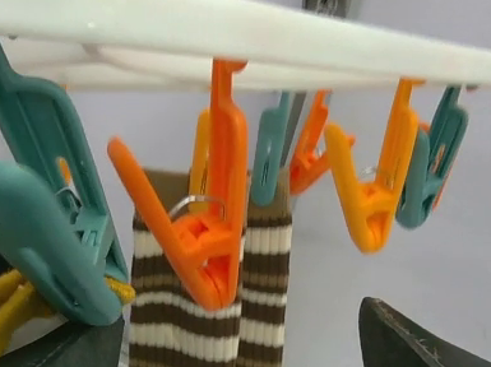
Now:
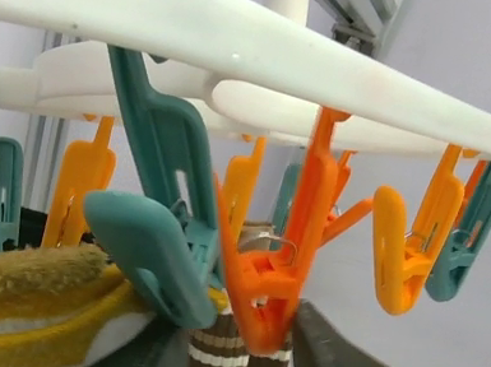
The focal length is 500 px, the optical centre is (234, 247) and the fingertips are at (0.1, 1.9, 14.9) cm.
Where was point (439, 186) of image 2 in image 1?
[397, 119]
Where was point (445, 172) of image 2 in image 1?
[401, 104]
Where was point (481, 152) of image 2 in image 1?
[427, 79]
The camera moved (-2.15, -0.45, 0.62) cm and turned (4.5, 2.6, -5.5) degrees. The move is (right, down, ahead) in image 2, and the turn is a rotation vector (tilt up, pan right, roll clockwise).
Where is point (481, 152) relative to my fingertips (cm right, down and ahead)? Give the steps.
In image 1: (427, 79)
Lens distortion: small
Without the rotation = (427, 79) rotated by (-4.5, -2.6, 5.5) degrees = (410, 141)
Shift in x = 410 - 481 = -71 px
Pixels from centre = 410 - 234 = 176 px
Depth = (focal length * move right - pixels from centre * move ahead) / shift = (500 * (-2.15) - 176 * 0.62) / (-71) = (-1075 - 109.12) / (-71) = -1184.12 / (-71) = 16.7 cm
Right of the camera = (x - centre x) * depth / focal length = (481 - 234) * 16.7 / 500 = 8.2 cm
Down from the camera = (y - centre y) * depth / focal length = (152 - 247) * 16.7 / 500 = -3.2 cm
Offset = (right, down, depth) - fingertips = (8.2, -3.2, 16.7) - (0.1, 1.9, 14.9) = (8.1, -5.1, 1.8) cm
Between the fingers? no
